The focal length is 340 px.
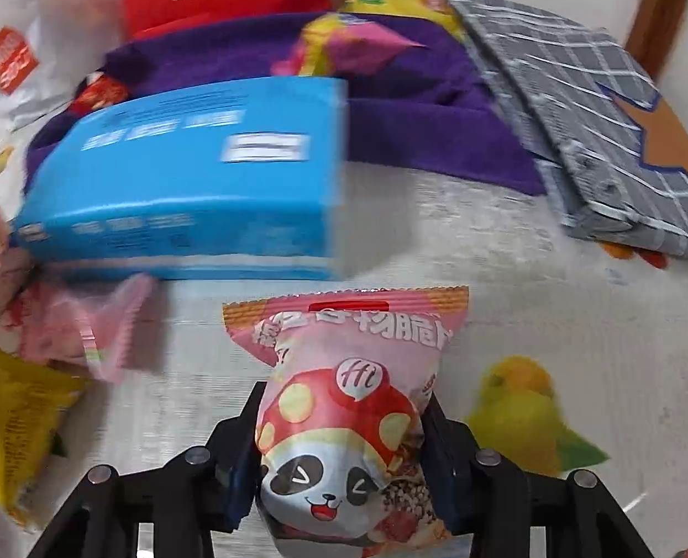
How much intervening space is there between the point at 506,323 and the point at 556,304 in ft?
0.110

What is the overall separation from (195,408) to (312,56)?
8.04 inches

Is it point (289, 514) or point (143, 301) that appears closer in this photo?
point (289, 514)

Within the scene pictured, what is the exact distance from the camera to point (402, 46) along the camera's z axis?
0.549ft

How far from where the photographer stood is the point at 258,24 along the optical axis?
26.8 cm

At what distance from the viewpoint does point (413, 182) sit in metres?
0.181

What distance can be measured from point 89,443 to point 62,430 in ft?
0.064

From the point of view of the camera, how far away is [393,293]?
0.105 meters

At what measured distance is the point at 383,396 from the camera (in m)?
0.077

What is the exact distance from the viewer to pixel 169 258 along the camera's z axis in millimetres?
127

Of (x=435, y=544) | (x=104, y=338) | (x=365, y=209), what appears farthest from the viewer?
(x=365, y=209)

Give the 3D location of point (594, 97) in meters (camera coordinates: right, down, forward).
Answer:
(0.240, -0.182, 0.228)

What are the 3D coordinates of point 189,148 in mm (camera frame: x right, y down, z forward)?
(-56, -48, 108)

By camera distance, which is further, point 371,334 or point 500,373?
point 500,373

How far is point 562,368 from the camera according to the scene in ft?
0.419

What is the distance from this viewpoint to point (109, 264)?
5.05 inches

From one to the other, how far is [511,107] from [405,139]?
11.1cm

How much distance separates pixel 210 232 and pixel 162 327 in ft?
0.186

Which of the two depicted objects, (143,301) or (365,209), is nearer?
(143,301)

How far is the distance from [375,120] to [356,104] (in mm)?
14

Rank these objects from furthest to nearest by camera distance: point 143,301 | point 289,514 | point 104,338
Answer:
point 143,301 → point 104,338 → point 289,514

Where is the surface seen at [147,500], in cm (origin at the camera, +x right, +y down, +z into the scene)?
(-4.7, 5.1, 5.8)

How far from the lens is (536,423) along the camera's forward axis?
0.378ft
